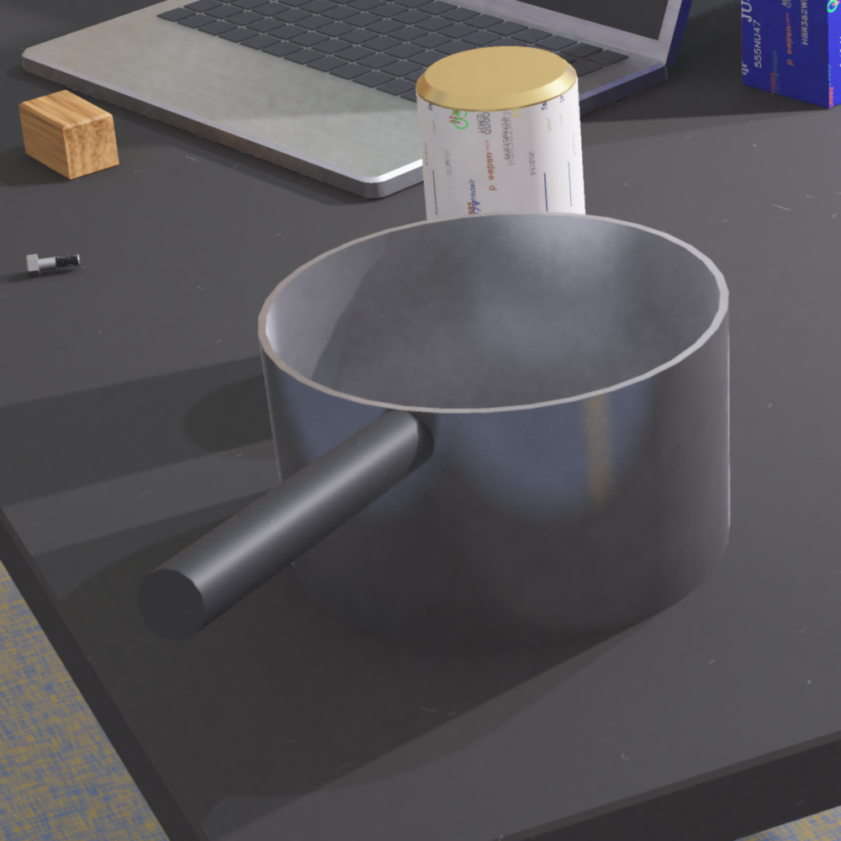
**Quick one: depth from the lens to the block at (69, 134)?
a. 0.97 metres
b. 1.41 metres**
b.

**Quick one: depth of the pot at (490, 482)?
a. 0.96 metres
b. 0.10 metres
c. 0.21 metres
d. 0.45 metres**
a.

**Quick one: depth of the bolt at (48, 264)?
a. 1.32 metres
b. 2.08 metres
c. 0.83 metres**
a.

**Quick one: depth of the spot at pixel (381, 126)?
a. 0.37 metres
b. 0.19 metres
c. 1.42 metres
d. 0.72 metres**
c.

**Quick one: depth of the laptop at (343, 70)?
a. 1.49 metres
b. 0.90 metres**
a.

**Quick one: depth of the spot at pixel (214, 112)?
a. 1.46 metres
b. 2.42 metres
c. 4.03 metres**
a.

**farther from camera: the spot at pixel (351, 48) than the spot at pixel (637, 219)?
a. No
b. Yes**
b.

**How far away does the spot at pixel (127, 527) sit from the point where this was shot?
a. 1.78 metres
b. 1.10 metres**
b.

